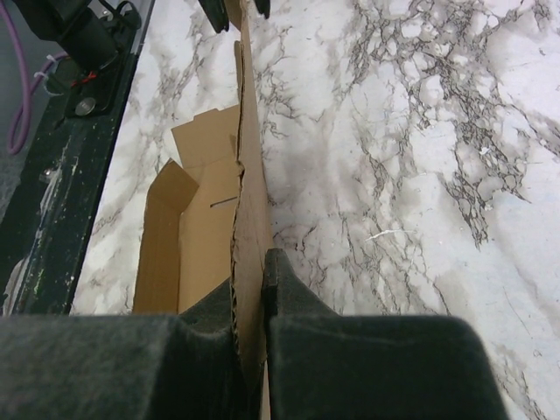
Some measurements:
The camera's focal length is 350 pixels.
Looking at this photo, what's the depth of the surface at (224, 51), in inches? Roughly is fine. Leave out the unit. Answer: 17
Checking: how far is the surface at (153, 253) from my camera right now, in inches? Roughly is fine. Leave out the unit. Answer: 11
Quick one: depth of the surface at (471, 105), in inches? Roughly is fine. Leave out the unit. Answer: 13
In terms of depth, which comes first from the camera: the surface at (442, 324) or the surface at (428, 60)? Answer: surface at (442, 324)
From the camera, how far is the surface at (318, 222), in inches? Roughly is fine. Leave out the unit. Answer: 12
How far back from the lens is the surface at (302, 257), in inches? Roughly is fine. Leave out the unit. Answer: 12
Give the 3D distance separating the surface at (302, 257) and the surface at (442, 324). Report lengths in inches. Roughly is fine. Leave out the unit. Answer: 11
